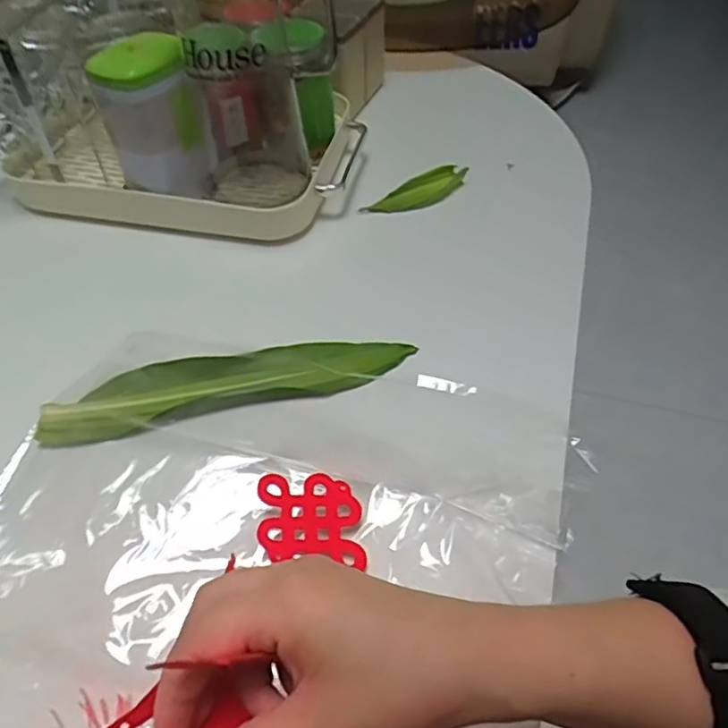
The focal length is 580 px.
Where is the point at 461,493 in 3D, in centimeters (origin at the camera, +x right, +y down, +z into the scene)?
(6.4, 8.5, 38.5)

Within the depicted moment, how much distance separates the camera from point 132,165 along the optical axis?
0.529 metres

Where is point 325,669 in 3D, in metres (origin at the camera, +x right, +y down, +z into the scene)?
(-0.013, 0.102, 0.194)

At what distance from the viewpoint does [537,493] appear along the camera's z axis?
35.4cm

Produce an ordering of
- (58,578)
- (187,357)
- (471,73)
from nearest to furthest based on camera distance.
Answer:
(58,578), (187,357), (471,73)

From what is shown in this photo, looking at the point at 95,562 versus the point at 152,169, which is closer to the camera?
the point at 95,562

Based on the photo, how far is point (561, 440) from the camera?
1.139ft

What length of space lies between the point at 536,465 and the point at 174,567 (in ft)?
0.743

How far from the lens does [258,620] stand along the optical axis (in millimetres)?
200

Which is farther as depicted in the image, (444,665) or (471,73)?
(471,73)

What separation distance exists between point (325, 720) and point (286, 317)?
557 millimetres

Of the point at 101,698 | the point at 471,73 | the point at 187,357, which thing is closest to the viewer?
the point at 101,698

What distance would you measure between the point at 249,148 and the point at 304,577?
1.609 feet

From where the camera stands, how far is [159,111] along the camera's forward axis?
484 mm

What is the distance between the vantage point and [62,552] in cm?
36.2

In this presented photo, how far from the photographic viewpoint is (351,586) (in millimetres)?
213

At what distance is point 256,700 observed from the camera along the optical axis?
0.223m

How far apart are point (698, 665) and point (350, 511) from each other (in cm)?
21.1

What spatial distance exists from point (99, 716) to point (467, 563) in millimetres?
219

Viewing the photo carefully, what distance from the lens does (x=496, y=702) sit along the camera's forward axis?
0.197 metres

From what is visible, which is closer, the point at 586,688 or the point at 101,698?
the point at 586,688

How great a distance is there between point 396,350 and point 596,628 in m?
0.282

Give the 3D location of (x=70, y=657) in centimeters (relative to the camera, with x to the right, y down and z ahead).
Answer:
(-16.7, 16.7, 33.1)
